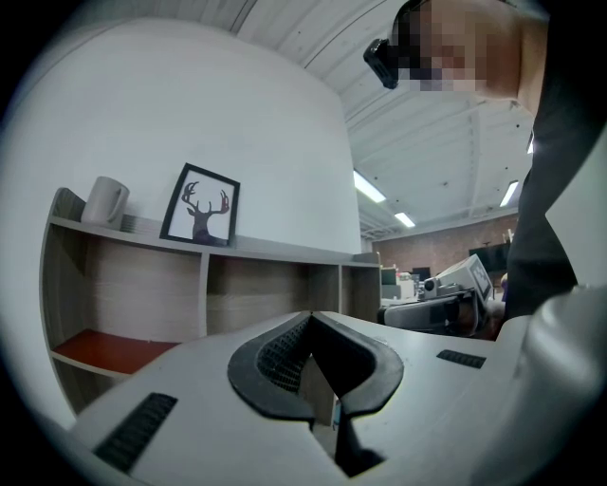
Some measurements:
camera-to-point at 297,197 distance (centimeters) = 49.8
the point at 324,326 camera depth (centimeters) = 9.4
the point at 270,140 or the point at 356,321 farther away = point at 270,140
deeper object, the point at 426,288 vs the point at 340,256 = point at 340,256
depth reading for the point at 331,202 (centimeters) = 61.8
